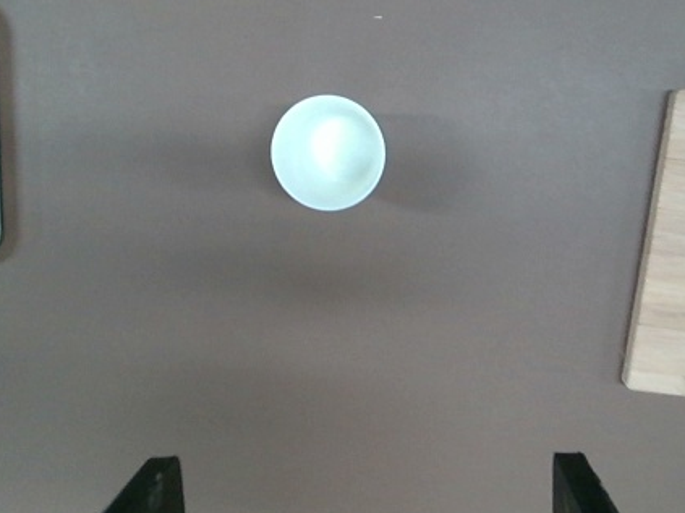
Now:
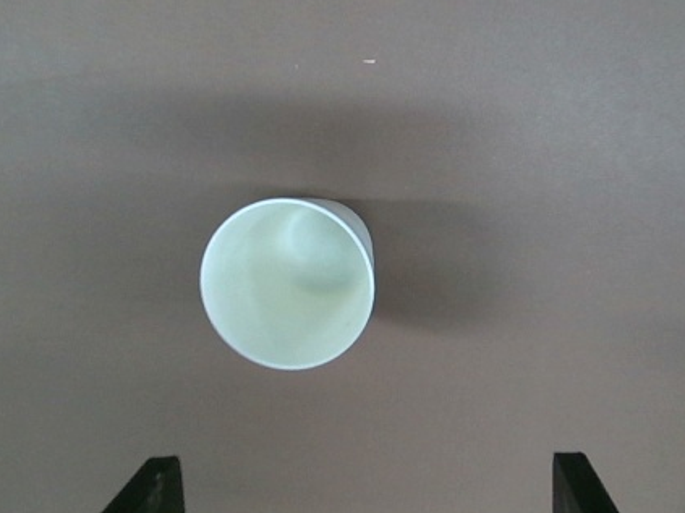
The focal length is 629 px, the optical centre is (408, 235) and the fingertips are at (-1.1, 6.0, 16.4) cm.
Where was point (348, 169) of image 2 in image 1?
[363, 92]
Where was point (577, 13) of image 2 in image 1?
out of view
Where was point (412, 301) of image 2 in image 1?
[405, 187]
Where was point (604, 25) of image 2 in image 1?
out of view
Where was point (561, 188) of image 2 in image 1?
[511, 105]
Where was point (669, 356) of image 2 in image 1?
[588, 222]
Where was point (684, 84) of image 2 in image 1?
[594, 32]
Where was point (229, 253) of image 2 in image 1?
[288, 134]
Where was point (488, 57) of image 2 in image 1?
[460, 14]
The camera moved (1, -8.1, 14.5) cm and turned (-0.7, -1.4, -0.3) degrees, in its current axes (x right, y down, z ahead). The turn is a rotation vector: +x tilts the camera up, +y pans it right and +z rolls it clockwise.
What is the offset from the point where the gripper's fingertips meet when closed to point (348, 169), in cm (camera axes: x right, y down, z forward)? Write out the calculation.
Match in image 1: (363, 92)
Lens distortion: small
Without the rotation = (363, 92) rotated by (0.7, 1.4, 0.3) degrees = (379, 84)
Disparity in y = 84 − 169 = -85 px
Pixels from centre = 84 − 235 = -151 px
Depth = (focal length × move down − pixels from centre × move ahead) / disparity = (629 × (-8.1) − (-151) × 14.5) / (-85) = (-5094.9 − (-2189.5)) / (-85) = -2905.4 / (-85) = 34.2 cm
Right of the camera = (x − centre x) × depth / focal length = (348 − 408) × 34.2 / 629 = -3.3 cm
Down from the camera = (y − centre y) × depth / focal length = (169 − 235) × 34.2 / 629 = -3.6 cm
Offset = (right, down, depth) − fingertips = (-3.3, -3.6, 34.2) − (-1.1, 6.0, 16.4) = (-2.2, -9.6, 17.8) cm
Between the fingers? no
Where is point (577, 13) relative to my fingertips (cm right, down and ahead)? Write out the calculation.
Match in image 1: out of view, so can't triangulate
Estimated depth ≈ 31.9 cm
Right of the camera = (x − centre x) × depth / focal length = (577 − 408) × 31.9 / 629 = 8.6 cm
Down from the camera = (y − centre y) × depth / focal length = (13 − 235) × 31.9 / 629 = -11.3 cm
Offset = (right, down, depth) − fingertips = (8.6, -11.3, 31.9) − (-1.1, 6.0, 16.4) = (9.7, -17.3, 15.5) cm
Between the fingers? no
